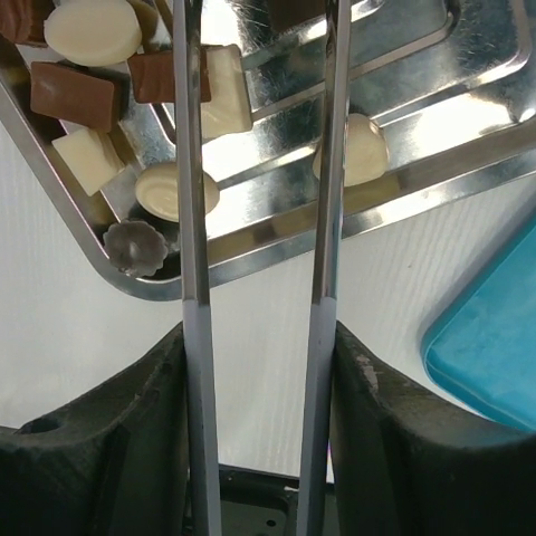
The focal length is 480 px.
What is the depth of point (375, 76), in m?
0.202
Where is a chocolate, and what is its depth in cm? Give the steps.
Pixel: (76, 97)
Edge pixels: (31, 83), (120, 110)
Size in pixels = √((120 - 31)² + (110 - 83)²) = 93 px
Real size ≈ 3.8 cm
Depth = focal length · real size / size in pixels = 480 · 3.8 / 93 = 19.6 cm
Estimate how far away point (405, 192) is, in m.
0.213
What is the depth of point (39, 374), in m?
0.294
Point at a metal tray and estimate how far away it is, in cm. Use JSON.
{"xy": [500, 84], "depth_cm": 19.8}
